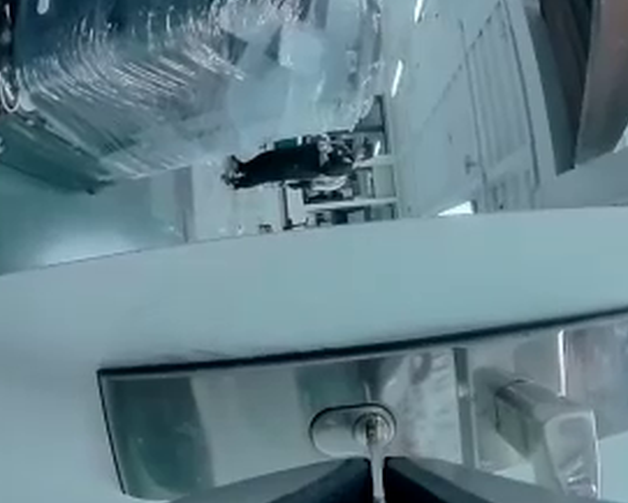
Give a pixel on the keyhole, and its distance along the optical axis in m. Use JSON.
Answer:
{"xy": [371, 429], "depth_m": 0.140}

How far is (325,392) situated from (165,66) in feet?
2.516

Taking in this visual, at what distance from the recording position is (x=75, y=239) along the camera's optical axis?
4.397 ft

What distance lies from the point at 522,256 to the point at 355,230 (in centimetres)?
8.3

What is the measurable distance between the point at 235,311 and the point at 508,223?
0.138 metres

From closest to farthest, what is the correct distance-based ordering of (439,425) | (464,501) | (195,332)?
1. (464,501)
2. (439,425)
3. (195,332)

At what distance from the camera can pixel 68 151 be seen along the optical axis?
910 millimetres

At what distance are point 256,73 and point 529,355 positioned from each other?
30.06 inches

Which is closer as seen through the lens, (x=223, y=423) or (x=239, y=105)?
(x=223, y=423)

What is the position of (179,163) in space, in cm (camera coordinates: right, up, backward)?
(-44.8, 29.4, -115.2)

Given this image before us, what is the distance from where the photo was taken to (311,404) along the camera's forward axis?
14.7 cm

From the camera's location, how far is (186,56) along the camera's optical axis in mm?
669

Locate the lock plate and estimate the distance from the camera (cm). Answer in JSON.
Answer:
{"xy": [191, 425], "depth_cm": 15.2}

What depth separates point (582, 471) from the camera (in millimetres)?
88

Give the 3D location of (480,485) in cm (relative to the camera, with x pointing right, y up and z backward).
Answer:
(4.2, -6.1, -7.2)

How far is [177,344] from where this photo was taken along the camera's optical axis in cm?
16.2

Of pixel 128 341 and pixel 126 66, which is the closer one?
pixel 128 341

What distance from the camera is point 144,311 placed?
0.542ft

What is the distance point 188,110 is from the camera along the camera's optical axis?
2.737ft
